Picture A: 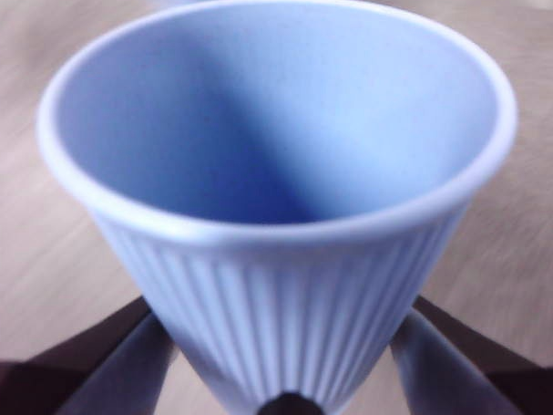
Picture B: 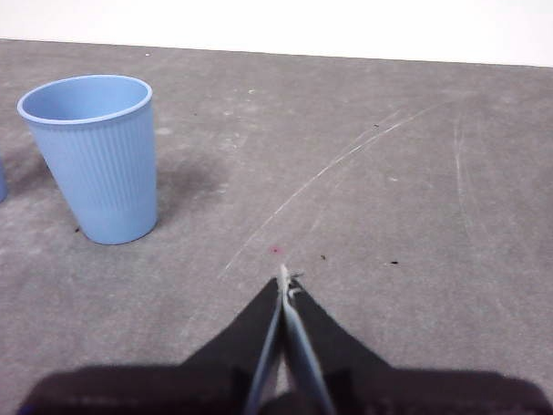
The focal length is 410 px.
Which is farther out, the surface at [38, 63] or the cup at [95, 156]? the surface at [38, 63]
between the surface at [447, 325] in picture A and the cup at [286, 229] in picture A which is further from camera The surface at [447, 325] in picture A lies farther out.
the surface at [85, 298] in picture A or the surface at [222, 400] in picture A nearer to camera The surface at [222, 400] in picture A, I think.
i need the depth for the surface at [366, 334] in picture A Its depth is about 0.077 m.
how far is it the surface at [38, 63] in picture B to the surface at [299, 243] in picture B Roughly 0.569 m.
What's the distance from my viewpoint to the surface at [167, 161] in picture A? Its depth is about 0.102 m.
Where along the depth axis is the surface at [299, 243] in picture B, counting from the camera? Depth: 0.316 m.
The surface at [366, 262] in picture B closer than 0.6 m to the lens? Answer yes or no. Yes.
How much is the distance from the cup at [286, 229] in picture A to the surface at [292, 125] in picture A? Close to 0.065 m.
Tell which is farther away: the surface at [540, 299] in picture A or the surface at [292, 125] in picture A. The surface at [540, 299] in picture A, by depth.
